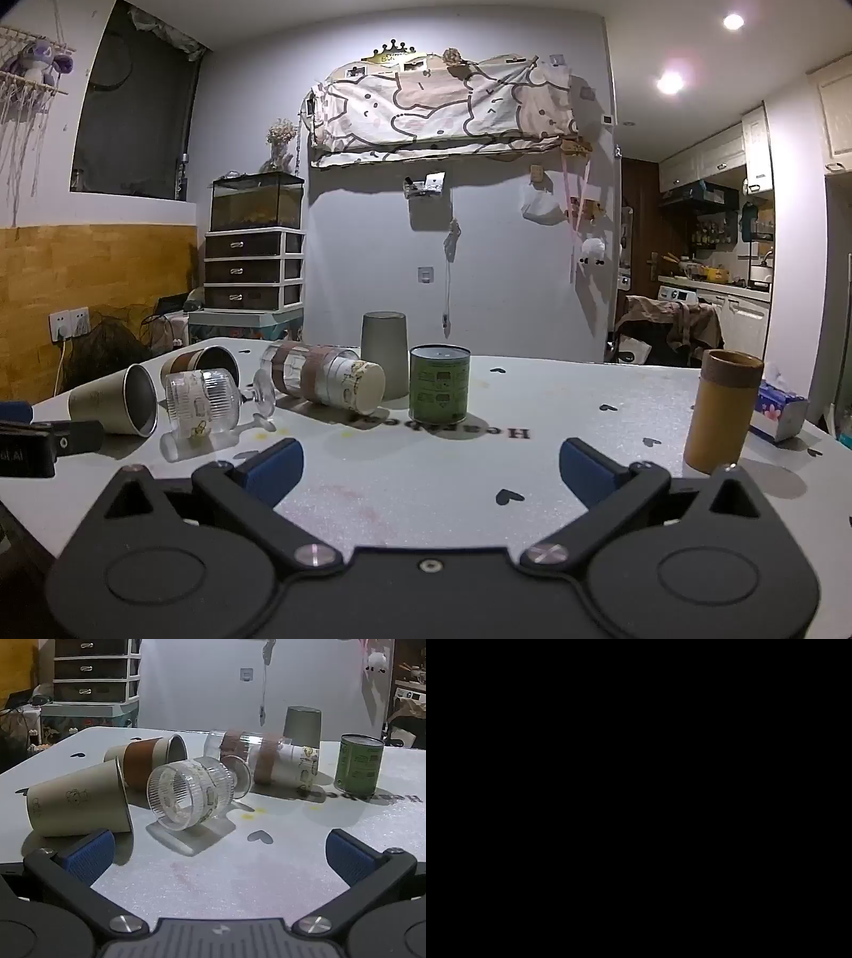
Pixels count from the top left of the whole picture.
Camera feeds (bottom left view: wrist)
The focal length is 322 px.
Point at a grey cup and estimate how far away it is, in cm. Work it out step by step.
Pixel: (302, 727)
Edges: (284, 723), (321, 729)
Size in the image = √((321 − 284)² + (729 − 723)²) = 37 px
Actual size ≈ 6.5 cm
Distance = focal length × actual size / size in the image = 322 × 6.5 / 37 = 56.6 cm
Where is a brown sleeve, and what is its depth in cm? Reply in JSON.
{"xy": [145, 756], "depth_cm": 41.1}
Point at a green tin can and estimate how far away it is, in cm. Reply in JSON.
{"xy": [357, 772], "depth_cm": 46.4}
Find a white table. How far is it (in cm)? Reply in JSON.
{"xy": [263, 877], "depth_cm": 28.2}
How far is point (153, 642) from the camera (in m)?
1.330
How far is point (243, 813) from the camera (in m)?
0.409
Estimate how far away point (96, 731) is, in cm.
75.9
